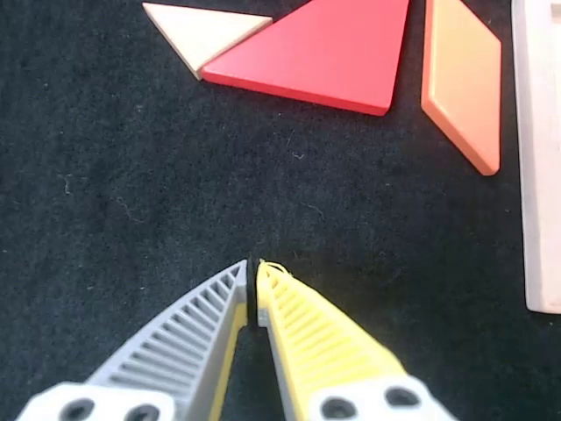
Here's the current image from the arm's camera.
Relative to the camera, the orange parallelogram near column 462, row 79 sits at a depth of 15 cm.
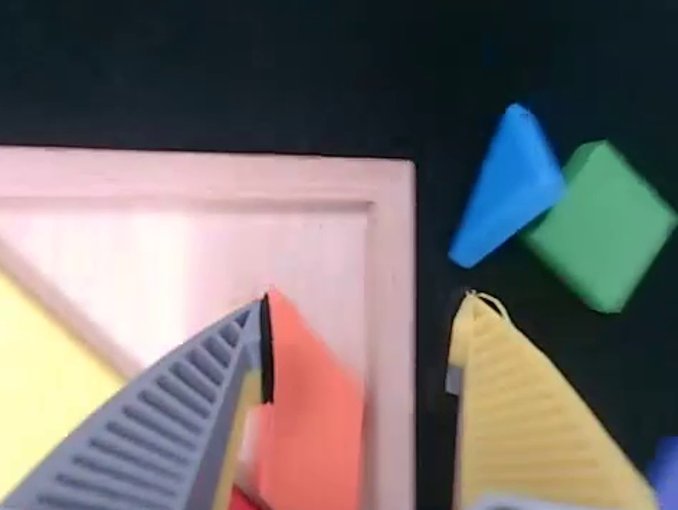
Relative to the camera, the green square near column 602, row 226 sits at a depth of 18 cm.
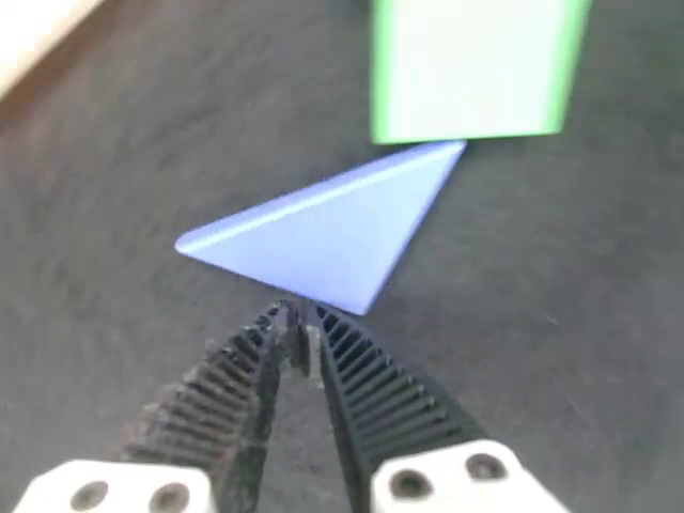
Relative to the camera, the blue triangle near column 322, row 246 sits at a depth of 11 cm.
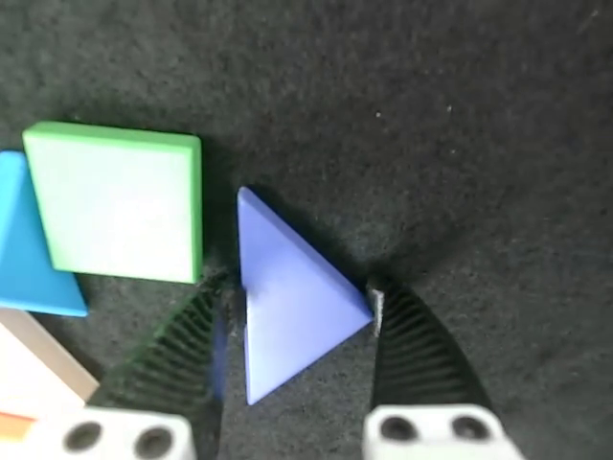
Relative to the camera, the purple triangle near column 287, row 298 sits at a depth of 11 cm.
